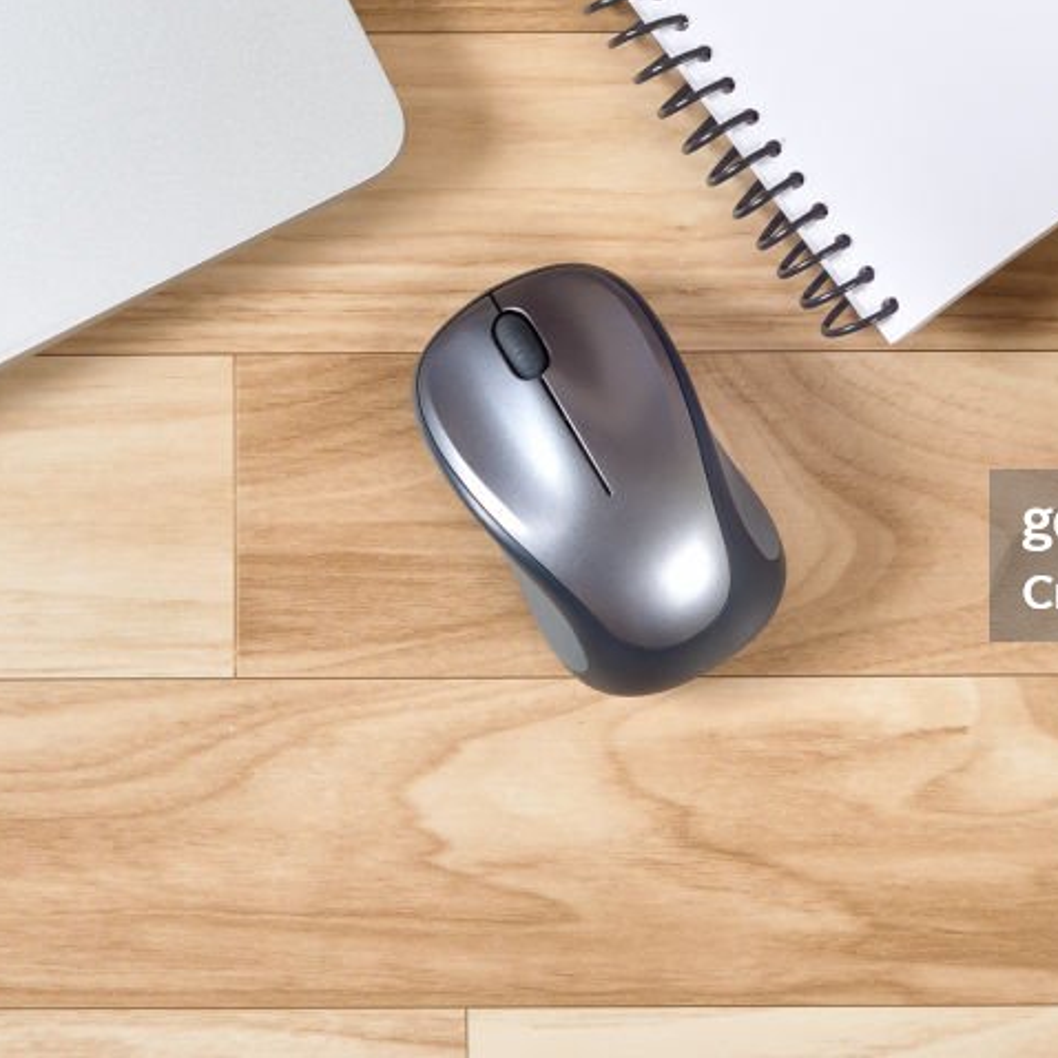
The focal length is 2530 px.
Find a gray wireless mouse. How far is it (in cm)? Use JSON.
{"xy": [600, 479], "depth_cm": 53.5}
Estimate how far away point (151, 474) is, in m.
0.583
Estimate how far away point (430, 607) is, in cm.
58.4
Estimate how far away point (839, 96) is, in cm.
56.3
